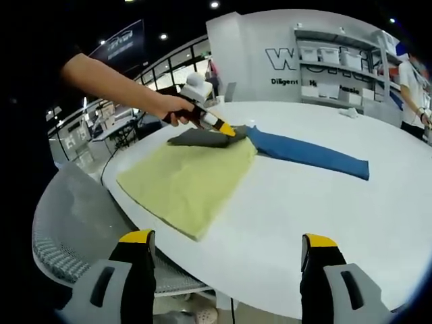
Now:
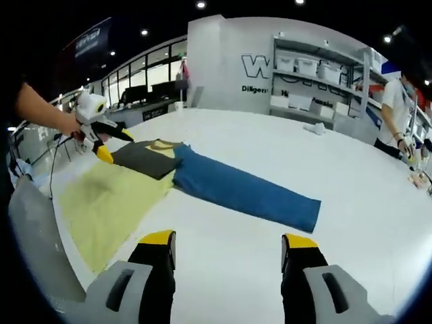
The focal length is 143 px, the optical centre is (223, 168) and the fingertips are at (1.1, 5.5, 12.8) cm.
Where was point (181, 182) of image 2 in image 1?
[265, 150]
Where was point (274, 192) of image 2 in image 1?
[337, 155]
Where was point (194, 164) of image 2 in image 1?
[268, 138]
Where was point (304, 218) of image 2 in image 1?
[360, 170]
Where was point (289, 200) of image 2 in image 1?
[348, 160]
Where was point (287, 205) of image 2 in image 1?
[348, 163]
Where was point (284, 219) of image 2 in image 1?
[348, 170]
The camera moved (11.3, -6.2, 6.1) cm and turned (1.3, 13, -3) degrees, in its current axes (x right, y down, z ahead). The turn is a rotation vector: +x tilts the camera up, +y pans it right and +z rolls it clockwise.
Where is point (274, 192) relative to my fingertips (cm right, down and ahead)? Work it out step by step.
Same point in image 1: (337, 155)
Lens distortion: too large to triangulate
Estimated depth ≈ 27.5 cm
Right of the camera ≈ 10.2 cm
Down from the camera ≈ 4.8 cm
From the fingertips = (right, down, depth) - fingertips = (10.2, 4.8, 27.5) - (1.1, 5.5, 12.8) = (9.1, -0.7, 14.7) cm
If I closed now, would that point be between the fingertips? no
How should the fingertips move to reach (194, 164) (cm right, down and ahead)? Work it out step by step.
Same point in image 1: (268, 138)
Lens distortion: too large to triangulate
Estimated depth ≈ 35.8 cm
Right of the camera ≈ -7.4 cm
Down from the camera ≈ -1.1 cm
From the fingertips = (right, down, depth) - fingertips = (-7.4, -1.1, 35.8) - (1.1, 5.5, 12.8) = (-8.5, -6.6, 23.0) cm
If I closed now, would that point be between the fingertips? no
